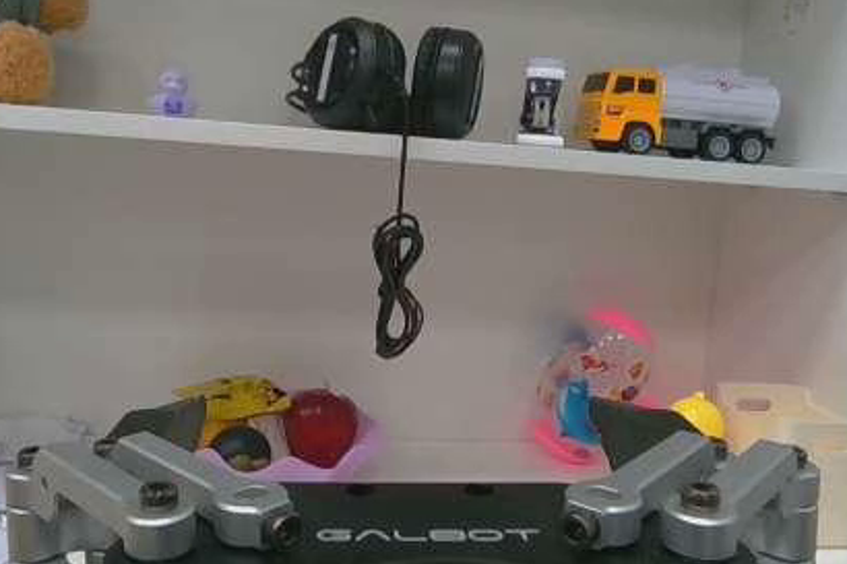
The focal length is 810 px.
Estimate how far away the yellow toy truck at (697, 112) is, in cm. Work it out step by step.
True size: about 20.0 cm
Edge pixels: (581, 103), (774, 119)
Size in the image = sqrt((774 - 581)^2 + (119 - 103)^2) = 194 px
Distance from the camera = focal length * true size / size in the image = 810 * 20.0 / 194 = 83.5 cm
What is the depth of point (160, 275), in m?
0.87
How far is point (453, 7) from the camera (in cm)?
89.6
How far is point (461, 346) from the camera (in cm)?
93.6
